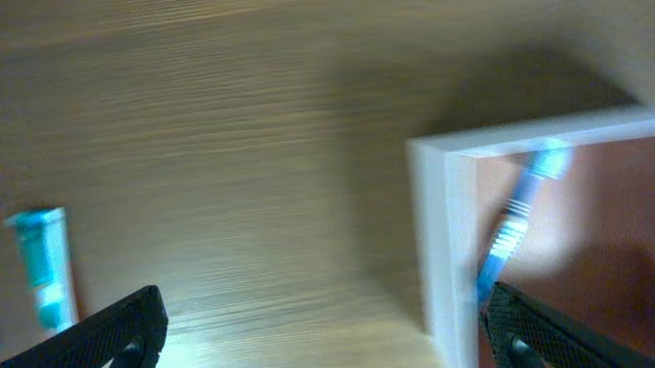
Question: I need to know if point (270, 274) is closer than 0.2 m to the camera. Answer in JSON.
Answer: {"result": false}

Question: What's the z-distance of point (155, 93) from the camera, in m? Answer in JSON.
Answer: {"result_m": 0.26}

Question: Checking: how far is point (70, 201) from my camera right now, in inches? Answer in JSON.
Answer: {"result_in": 11}

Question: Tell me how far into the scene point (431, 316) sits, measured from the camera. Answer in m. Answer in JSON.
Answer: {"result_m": 0.31}

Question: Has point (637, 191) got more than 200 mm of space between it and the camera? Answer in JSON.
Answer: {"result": true}

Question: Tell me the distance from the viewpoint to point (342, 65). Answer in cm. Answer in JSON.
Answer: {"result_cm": 26}

